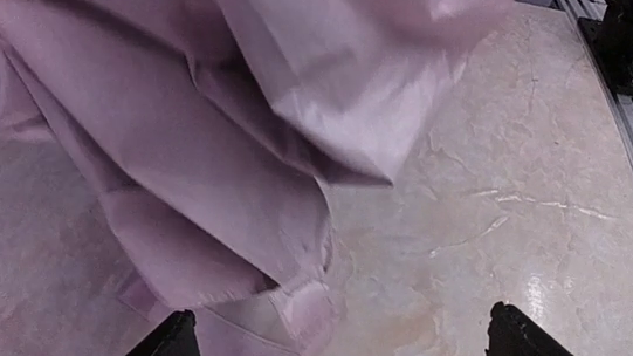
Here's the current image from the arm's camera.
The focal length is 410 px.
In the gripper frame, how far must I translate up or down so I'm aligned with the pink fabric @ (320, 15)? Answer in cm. 6.6 centimeters up
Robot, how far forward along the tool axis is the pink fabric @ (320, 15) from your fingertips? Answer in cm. 4.9 centimeters
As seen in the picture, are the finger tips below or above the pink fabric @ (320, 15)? below
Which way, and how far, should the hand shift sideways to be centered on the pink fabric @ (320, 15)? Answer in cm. 0.6 centimeters to the left
